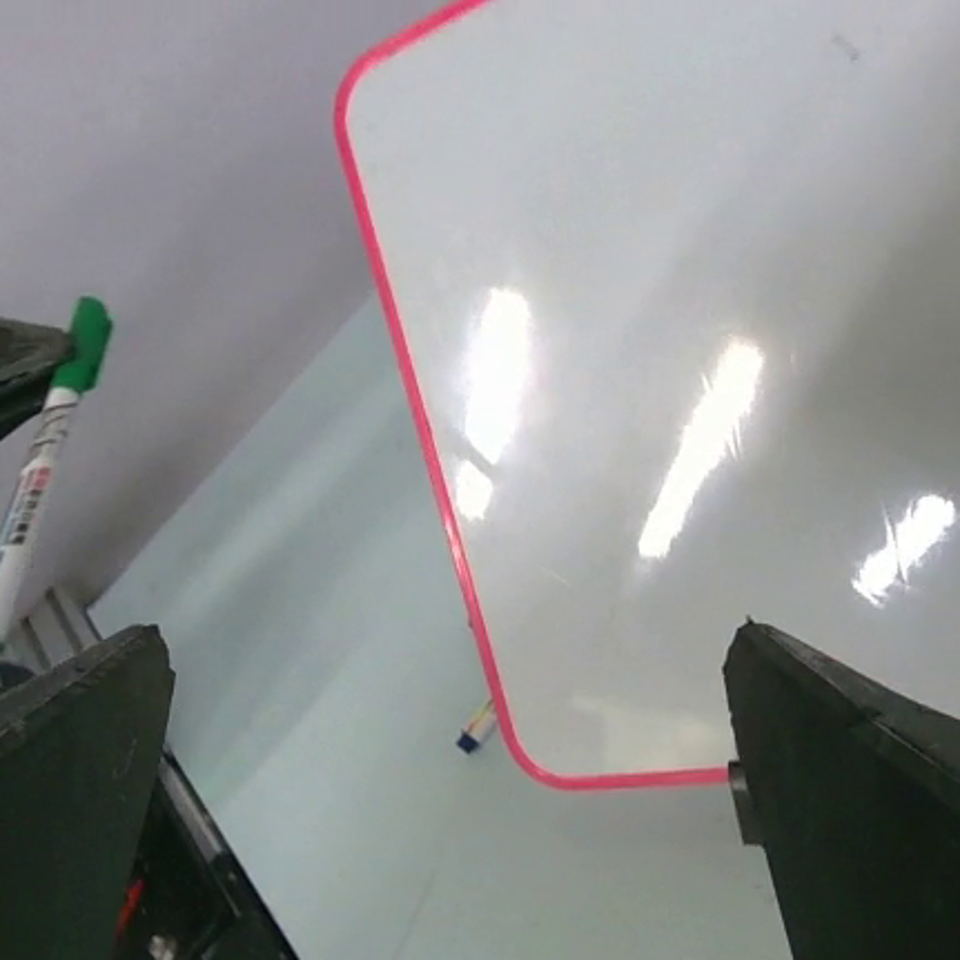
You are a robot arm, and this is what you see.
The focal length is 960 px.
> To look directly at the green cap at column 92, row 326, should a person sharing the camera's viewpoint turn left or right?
left
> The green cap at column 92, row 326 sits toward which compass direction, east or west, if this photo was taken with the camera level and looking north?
west
